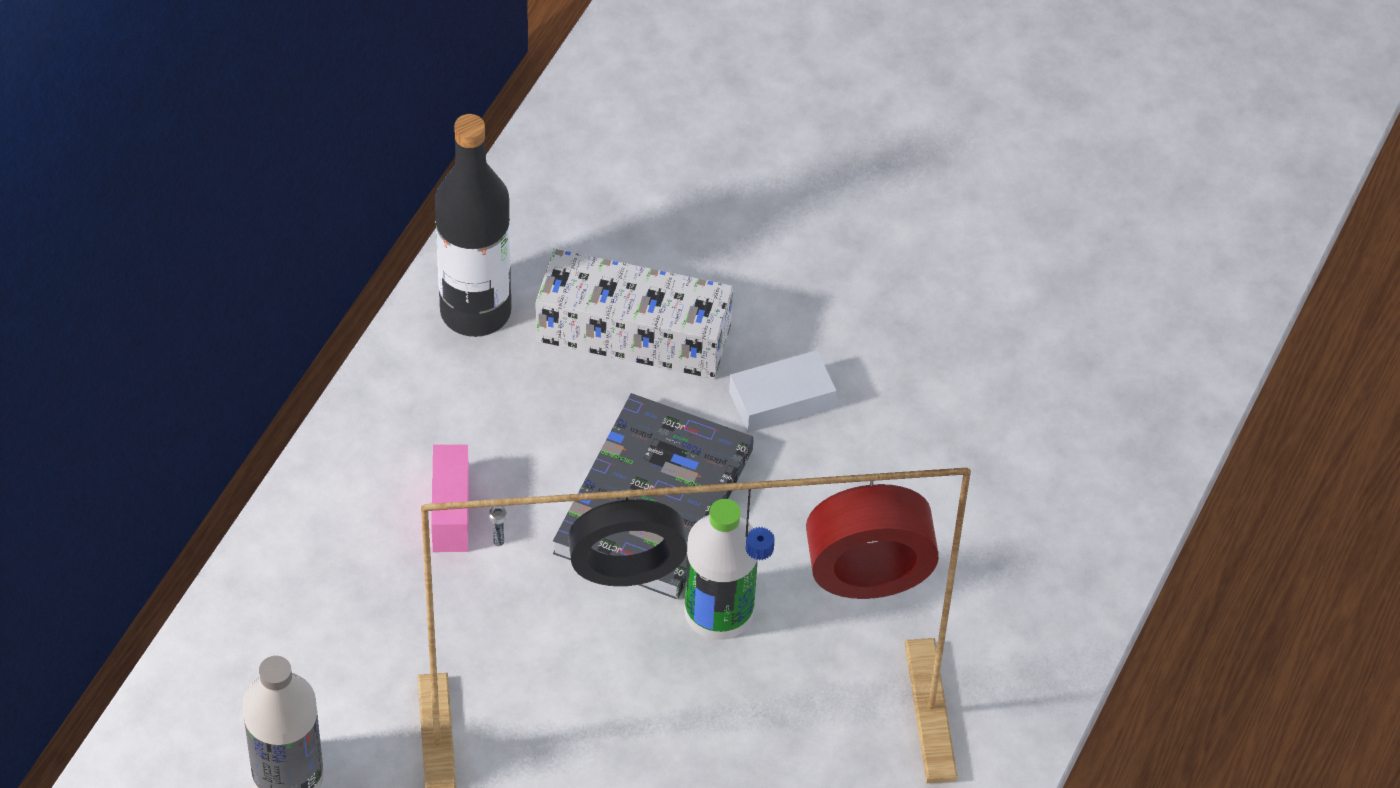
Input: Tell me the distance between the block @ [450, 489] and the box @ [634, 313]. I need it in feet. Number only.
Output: 0.9
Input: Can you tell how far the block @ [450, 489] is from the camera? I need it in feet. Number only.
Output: 12.3
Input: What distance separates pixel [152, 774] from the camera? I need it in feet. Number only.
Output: 11.8
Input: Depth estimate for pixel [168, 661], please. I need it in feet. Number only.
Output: 12.1
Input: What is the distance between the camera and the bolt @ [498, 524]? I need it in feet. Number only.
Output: 10.9
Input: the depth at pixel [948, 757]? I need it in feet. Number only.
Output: 11.9
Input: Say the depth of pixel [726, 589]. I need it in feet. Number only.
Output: 11.9
